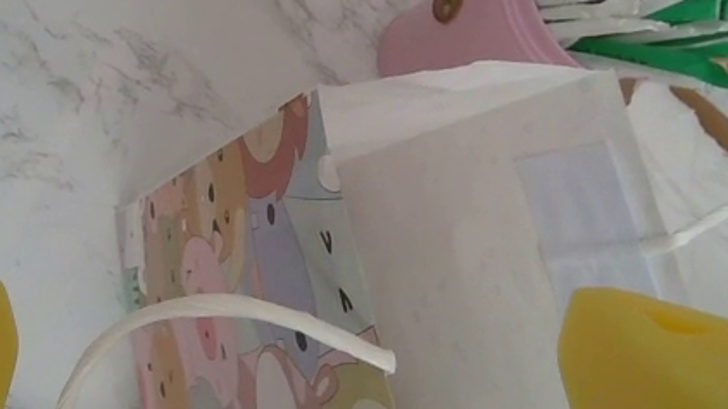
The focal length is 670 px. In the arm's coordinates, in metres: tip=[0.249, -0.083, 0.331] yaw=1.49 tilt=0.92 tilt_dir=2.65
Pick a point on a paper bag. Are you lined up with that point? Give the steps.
Paper bag: at (321, 199)
Spot straight below the gripper: (21, 319)
Gap right in the picture ≈ 0.042 m
Gap up in the picture ≈ 0.030 m
Picture right, in the arm's axes = (cos(yaw), sin(yaw)) = (cos(1.49), sin(1.49)) = (0.081, 0.997)
Picture up, in the arm's axes = (-sin(yaw), cos(yaw)) = (-0.997, 0.081)
Move = gap right * picture right + gap up * picture up = 0.042 * (0.081, 0.997) + 0.030 * (-0.997, 0.081) = (-0.027, 0.044) m
New position = tip + move = (0.249, -0.083) + (-0.027, 0.044) = (0.222, -0.039) m
Length of the move = sqrt((-0.027)^2 + 0.044^2) = 0.052 m
Lined up (within 0.02 m)? 0.052 >= 0.02, so no
